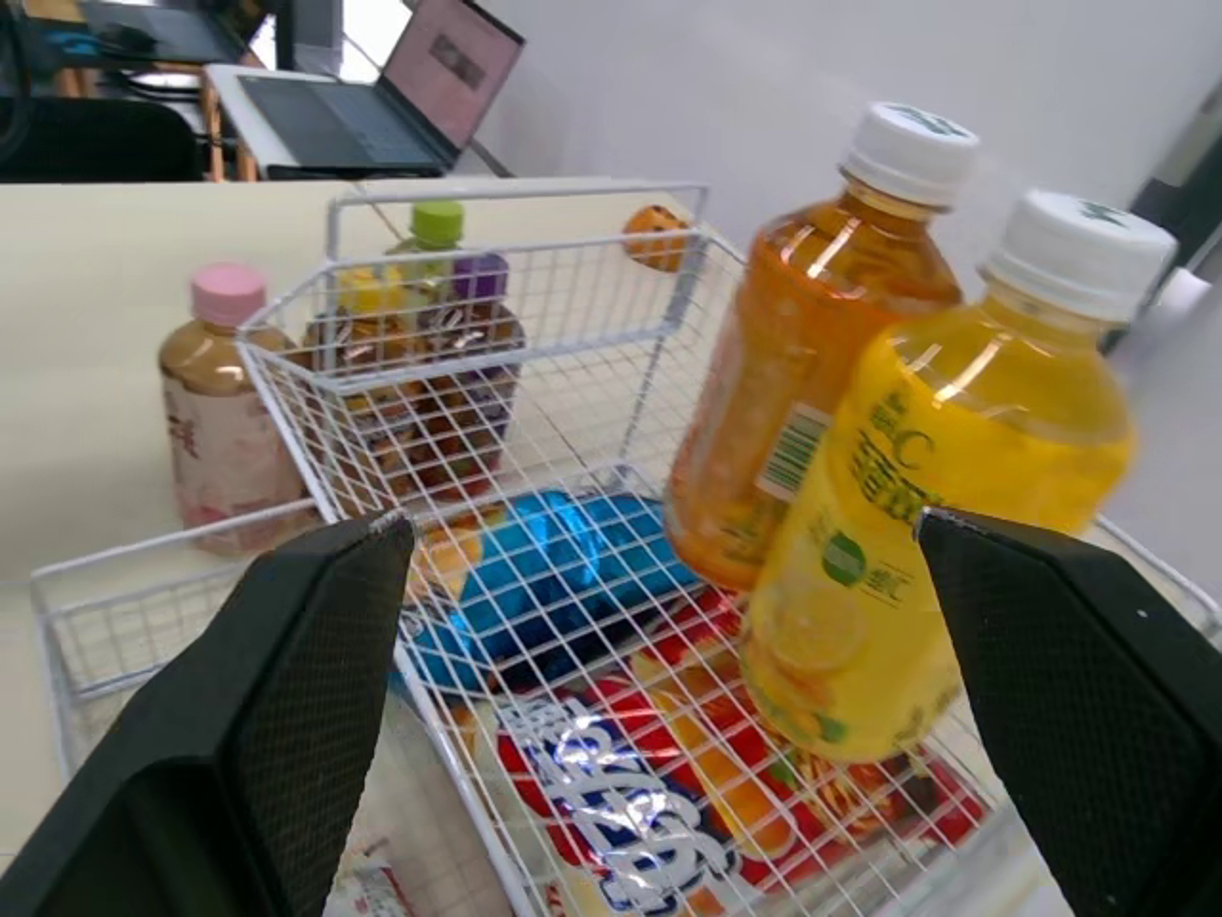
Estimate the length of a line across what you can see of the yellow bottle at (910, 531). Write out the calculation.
Actual span ≈ 17.8 cm
Endpoints: (773, 725), (1133, 216)
Span in the image = sqrt((1133 - 773)^2 + (725 - 216)^2) = 623 px
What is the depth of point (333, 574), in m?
0.07
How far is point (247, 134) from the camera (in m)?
1.12
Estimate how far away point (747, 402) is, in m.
0.23
